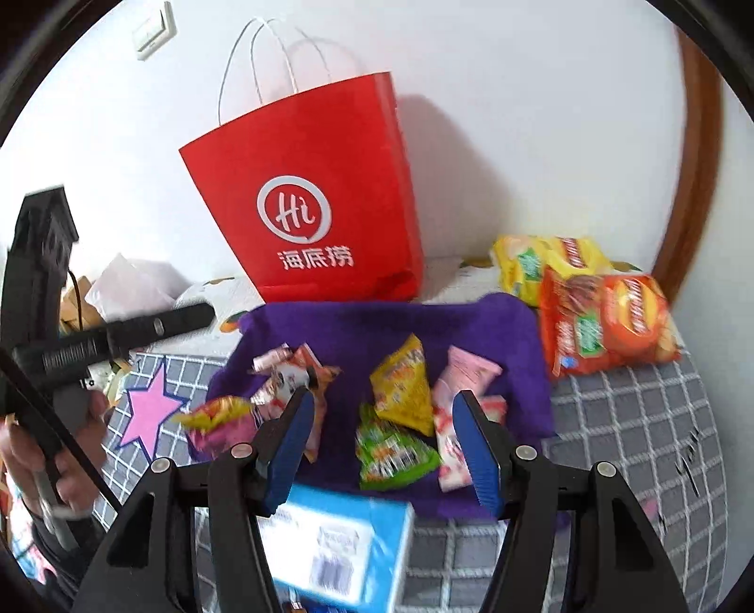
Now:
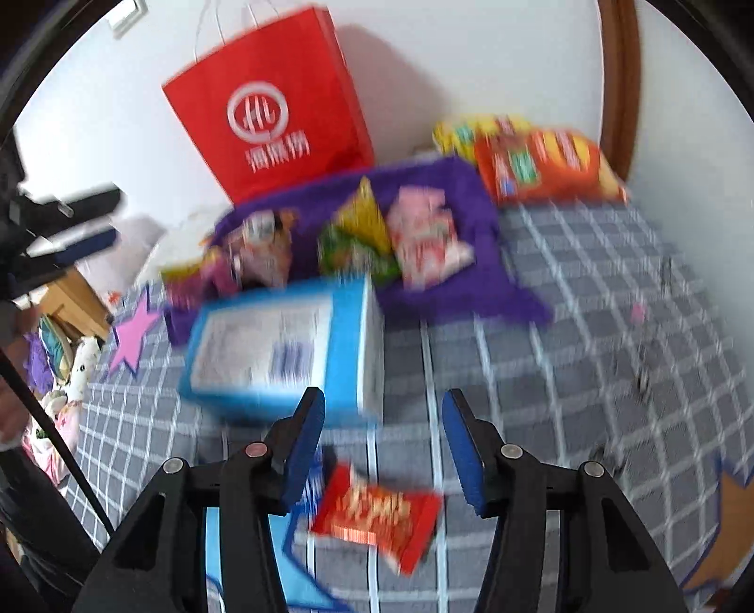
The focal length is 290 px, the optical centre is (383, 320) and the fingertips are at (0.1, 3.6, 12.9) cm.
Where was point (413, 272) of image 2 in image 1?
[453, 466]
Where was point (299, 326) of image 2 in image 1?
[338, 548]
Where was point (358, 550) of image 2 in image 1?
out of view
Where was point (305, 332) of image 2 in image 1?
[344, 556]
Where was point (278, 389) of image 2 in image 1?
[316, 592]
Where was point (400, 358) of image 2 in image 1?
[425, 552]
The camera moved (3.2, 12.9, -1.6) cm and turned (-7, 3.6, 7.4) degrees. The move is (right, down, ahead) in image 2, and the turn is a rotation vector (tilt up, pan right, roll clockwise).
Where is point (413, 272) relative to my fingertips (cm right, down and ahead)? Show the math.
Same point in image 1: (453, 466)
Lens distortion: too large to triangulate
Depth ≈ 24.9 cm
Right of the camera = (x − centre x) × depth ÷ focal length = (413 − 383) × 24.9 ÷ 290 = 2.6 cm
Down from the camera = (y − centre y) × depth ÷ focal length = (272 − 320) × 24.9 ÷ 290 = -4.1 cm
Offset = (right, down, depth) − fingertips = (2.6, -4.1, 24.9) − (0.1, 3.6, 12.9) = (2.5, -7.7, 12.0) cm
Between the fingers? no
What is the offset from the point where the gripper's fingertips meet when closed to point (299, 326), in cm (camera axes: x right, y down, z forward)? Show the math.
Same point in image 1: (338, 548)
Lens distortion: too large to triangulate
Depth ≈ 18.1 cm
Right of the camera ≈ -5.4 cm
Down from the camera ≈ 0.4 cm
Offset = (right, down, depth) − fingertips = (-5.4, 0.4, 18.1) − (0.1, 3.6, 12.9) = (-5.5, -3.2, 5.2) cm
Between the fingers? no
